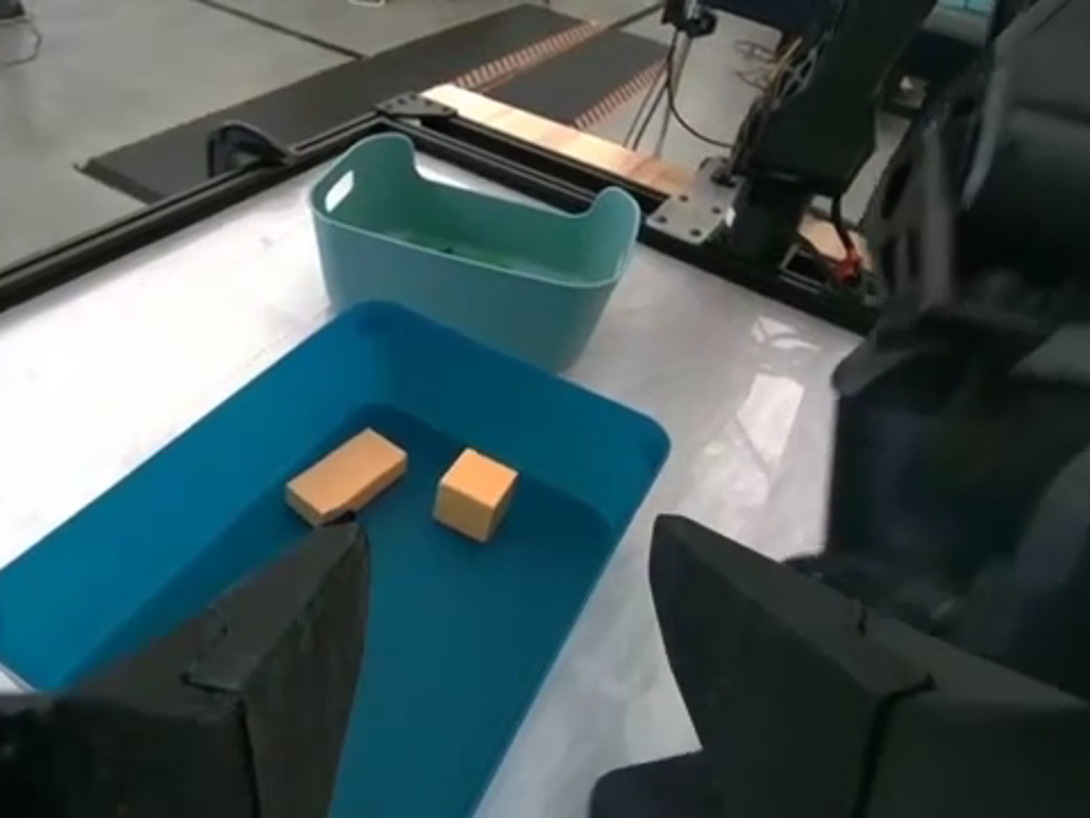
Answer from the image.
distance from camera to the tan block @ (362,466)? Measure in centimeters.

About 38.8 cm from the camera.

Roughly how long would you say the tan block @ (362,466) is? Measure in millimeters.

It measures roughly 64 mm.

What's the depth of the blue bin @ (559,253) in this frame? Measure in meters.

About 0.559 m from the camera.

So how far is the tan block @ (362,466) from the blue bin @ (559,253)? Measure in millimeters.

I get 262 mm.

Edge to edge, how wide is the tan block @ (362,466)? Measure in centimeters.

Probably around 3.3 cm.

